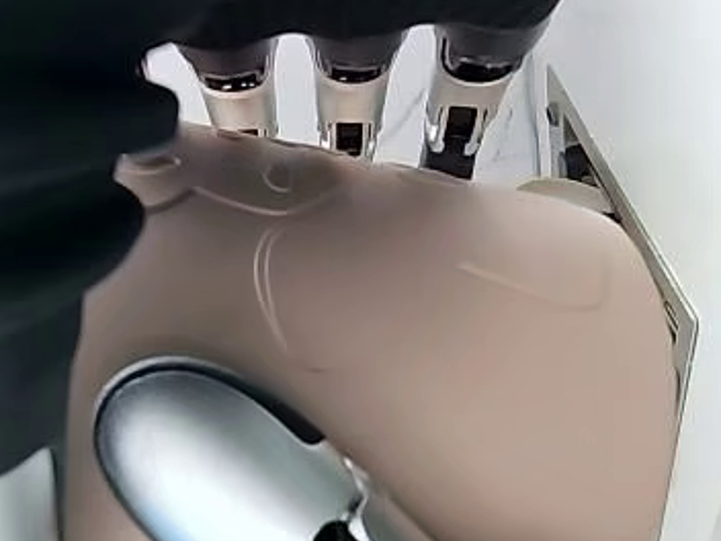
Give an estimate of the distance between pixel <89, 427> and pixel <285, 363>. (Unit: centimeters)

3.3 cm

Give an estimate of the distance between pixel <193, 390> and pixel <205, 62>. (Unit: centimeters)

6.3 cm

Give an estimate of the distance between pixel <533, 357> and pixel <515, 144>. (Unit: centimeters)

87.0 cm

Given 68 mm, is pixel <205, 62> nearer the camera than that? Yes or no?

no

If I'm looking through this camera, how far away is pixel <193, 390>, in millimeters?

98 mm

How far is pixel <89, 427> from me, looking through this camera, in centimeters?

9.8 cm

